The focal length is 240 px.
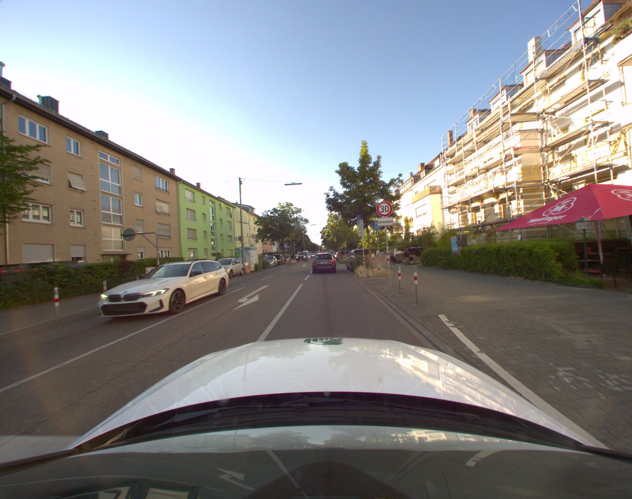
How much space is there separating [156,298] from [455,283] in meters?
9.61

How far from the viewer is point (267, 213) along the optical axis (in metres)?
43.3

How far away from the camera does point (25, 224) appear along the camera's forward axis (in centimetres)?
1498

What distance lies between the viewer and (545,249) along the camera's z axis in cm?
697

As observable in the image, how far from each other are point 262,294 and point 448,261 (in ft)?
32.9

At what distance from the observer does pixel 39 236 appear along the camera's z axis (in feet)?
51.5

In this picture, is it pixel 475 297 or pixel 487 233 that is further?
pixel 487 233

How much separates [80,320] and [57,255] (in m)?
15.7

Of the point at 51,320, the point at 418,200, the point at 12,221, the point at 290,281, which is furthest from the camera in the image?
the point at 418,200

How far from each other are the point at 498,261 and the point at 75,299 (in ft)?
57.9

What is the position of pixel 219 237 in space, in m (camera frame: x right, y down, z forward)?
(-17.89, -1.90, 41.79)

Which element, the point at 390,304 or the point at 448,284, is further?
the point at 448,284

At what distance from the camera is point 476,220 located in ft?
65.2

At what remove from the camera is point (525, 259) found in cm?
782

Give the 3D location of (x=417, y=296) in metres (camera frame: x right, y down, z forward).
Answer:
(2.51, 1.25, 6.14)

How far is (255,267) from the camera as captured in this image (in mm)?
24446

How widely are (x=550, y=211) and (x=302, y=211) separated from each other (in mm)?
36644

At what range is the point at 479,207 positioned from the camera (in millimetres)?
19313

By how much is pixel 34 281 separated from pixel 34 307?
116 cm

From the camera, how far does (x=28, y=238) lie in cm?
1508

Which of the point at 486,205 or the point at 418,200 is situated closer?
the point at 486,205

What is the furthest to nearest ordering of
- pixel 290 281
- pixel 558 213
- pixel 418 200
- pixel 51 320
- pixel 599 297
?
pixel 418 200, pixel 290 281, pixel 558 213, pixel 51 320, pixel 599 297

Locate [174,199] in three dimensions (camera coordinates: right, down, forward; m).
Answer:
(-18.64, -6.18, 30.32)
